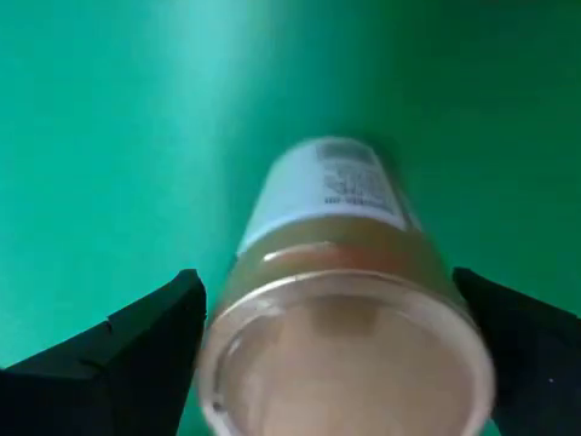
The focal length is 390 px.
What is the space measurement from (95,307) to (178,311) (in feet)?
0.54

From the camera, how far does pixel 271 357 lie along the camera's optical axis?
0.08 m

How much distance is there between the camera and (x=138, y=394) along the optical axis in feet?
0.22

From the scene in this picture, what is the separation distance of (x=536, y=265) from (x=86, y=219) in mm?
230

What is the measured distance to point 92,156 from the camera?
7.22 inches

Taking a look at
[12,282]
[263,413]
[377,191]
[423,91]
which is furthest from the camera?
[12,282]

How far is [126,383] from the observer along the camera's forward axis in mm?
64

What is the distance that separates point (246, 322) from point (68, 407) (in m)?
0.03

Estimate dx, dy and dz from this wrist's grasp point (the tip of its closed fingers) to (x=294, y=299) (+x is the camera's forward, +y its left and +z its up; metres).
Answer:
(-0.037, 0.009, 0.005)

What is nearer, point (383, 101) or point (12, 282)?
point (383, 101)

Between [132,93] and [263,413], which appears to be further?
[132,93]

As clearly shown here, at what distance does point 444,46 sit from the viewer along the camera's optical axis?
0.16 metres

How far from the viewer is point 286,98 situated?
0.17m

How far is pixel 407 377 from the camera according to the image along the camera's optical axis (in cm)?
7.5

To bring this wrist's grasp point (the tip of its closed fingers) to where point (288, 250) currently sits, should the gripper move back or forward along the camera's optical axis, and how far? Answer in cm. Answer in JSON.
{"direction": "back", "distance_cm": 2.9}

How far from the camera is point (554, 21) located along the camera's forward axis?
5.95 inches

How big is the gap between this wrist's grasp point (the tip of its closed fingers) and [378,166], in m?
0.06

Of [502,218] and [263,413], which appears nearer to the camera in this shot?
[263,413]

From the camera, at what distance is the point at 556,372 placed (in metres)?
0.07

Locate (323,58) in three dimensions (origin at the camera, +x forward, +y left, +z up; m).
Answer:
(0.161, -0.014, 0.065)

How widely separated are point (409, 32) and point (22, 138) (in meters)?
0.18

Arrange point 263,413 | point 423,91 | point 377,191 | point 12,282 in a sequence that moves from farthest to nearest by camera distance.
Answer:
1. point 12,282
2. point 423,91
3. point 377,191
4. point 263,413

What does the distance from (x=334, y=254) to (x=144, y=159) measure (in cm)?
13.7

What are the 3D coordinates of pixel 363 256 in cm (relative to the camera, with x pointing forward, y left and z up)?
(7.4, -1.4, -0.7)

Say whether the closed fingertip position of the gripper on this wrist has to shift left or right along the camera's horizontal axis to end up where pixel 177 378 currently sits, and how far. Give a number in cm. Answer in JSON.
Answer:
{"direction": "left", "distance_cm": 3.4}

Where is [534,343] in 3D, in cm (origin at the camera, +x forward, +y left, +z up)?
(7.2, -4.5, -2.3)

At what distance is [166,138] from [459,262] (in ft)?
0.51
